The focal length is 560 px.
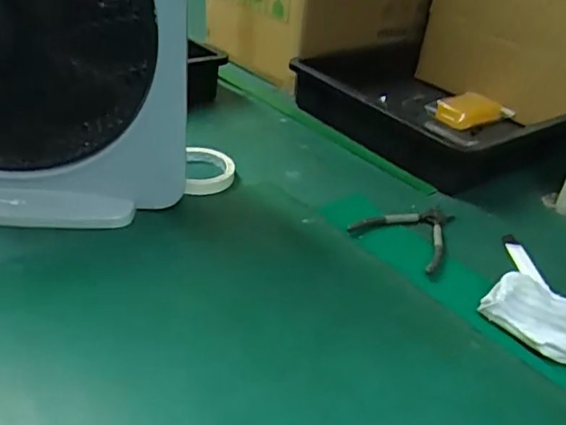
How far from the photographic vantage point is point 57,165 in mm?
594

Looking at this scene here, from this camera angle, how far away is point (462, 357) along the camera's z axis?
0.51m

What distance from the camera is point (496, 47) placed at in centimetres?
120.0

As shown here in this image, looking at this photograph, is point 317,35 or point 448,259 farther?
point 317,35

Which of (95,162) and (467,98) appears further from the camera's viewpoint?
(467,98)

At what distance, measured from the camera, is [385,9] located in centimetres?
104.9

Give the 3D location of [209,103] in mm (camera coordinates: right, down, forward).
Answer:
(-129, -191, 986)

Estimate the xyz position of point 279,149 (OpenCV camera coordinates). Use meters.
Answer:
(-0.005, -0.089, 0.800)

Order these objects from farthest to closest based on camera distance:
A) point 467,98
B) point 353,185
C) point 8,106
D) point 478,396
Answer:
point 467,98 → point 353,185 → point 8,106 → point 478,396

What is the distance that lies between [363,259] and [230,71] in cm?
52.0

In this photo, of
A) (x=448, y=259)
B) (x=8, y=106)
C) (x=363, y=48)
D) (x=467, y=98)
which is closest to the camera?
(x=8, y=106)

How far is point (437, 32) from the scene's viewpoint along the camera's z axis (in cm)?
111.7

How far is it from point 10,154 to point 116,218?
0.13 metres

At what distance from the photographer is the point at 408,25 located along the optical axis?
109.2 centimetres

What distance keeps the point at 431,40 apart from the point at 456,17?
0.07 m

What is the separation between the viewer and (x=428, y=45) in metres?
1.12

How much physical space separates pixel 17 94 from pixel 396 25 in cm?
75.6

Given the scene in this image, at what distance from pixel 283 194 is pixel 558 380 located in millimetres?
350

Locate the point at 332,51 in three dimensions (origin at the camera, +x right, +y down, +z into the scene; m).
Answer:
(0.093, -0.304, 1.063)

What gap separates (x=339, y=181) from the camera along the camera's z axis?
74.2 centimetres

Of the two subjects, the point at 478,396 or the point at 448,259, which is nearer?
the point at 478,396

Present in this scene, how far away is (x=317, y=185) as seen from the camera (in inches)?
28.06

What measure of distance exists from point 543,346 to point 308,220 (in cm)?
27.2
